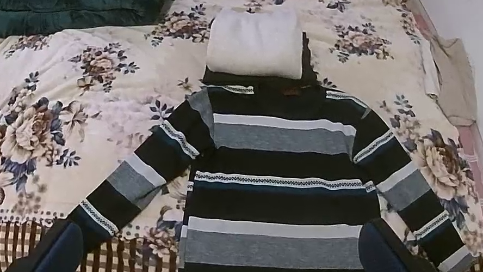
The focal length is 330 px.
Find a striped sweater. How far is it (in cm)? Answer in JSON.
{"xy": [272, 205], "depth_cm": 68.4}
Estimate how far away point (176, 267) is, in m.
0.620
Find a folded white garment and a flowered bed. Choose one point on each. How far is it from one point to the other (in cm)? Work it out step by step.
Folded white garment: pixel (253, 44), depth ≈ 84.9 cm
Flowered bed: pixel (44, 102), depth ≈ 86.6 cm
Offset across the image ≈ 60.9 cm
Depth offset = 86.6 - 84.9 = 1.7 cm
Total distance = √(offset across the image² + depth offset²) = √(60.9² + 1.7²) = 60.9 cm
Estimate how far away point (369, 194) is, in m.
0.689
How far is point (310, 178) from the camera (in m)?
0.719
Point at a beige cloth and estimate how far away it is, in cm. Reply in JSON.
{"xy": [454, 80], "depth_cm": 85.4}
